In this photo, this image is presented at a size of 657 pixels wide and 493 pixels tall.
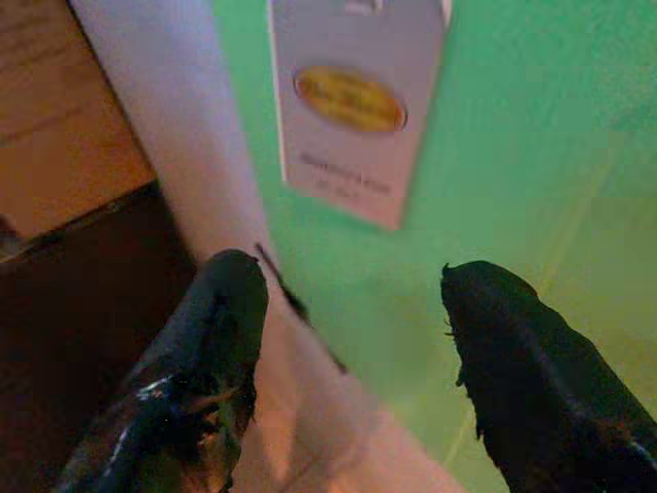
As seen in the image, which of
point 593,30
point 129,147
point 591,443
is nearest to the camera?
point 591,443

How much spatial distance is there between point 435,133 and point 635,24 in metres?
0.051

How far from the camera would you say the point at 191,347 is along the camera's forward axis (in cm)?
6.4

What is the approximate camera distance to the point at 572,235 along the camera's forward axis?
0.336 ft

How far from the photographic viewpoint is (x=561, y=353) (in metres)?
0.065

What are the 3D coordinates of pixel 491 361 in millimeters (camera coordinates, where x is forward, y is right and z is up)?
(78, 31, -23)

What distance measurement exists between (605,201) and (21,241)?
2.059ft

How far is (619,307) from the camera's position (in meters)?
0.103

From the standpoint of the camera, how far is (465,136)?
0.365 ft

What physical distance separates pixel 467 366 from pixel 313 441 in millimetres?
767

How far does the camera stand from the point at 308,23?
127 millimetres

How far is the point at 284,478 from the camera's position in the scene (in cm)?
81.3

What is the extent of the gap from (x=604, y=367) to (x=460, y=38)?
0.075 metres

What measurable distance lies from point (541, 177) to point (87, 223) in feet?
1.972

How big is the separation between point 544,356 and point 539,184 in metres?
0.052

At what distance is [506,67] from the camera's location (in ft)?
0.305

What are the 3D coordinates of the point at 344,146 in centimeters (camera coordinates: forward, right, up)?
(15.1, 0.6, 3.4)

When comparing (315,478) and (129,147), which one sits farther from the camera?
(315,478)

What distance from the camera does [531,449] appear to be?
6.6 cm

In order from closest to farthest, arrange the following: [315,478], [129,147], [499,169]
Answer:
[499,169] → [129,147] → [315,478]

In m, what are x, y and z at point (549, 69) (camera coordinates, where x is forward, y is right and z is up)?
(0.087, 0.046, 0.036)

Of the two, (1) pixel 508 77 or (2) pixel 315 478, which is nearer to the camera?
(1) pixel 508 77
